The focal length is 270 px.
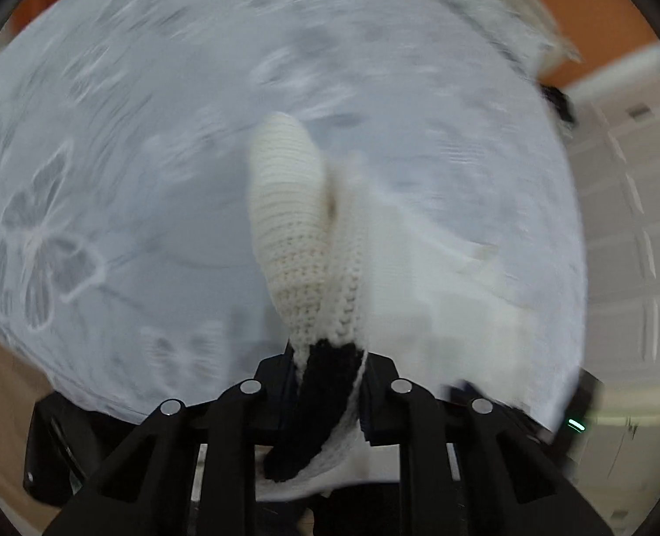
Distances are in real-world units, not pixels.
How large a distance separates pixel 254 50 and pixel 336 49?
0.127m

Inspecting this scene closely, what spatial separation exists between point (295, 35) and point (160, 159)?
10.78 inches

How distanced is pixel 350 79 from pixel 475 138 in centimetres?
25.5

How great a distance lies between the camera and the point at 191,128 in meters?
0.203

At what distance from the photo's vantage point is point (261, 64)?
24.5cm

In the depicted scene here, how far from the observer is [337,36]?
1.014 ft

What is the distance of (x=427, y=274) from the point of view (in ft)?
0.839

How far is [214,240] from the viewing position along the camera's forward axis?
200 millimetres

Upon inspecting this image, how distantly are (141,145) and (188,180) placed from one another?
0.212 ft

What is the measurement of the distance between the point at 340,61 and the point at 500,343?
17.13 inches

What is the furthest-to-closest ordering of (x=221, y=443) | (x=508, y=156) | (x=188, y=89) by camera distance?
1. (x=508, y=156)
2. (x=188, y=89)
3. (x=221, y=443)

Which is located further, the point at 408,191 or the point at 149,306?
the point at 408,191

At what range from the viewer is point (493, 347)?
0.903 ft

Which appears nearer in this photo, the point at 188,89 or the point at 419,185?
the point at 188,89

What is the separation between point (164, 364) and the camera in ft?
0.554

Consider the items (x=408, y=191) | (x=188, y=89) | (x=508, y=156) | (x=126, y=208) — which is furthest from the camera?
(x=508, y=156)

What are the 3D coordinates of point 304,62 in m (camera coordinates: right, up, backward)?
(-0.032, 0.263, -0.270)

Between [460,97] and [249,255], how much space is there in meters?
0.508

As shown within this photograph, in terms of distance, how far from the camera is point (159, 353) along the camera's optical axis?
0.553ft

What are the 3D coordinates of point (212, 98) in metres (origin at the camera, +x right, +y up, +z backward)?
(-0.119, 0.172, -0.215)

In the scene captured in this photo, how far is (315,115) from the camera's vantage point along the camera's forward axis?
0.852 ft

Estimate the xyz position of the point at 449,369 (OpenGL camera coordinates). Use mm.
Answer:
(119, -101, -236)

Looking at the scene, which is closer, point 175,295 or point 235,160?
point 175,295
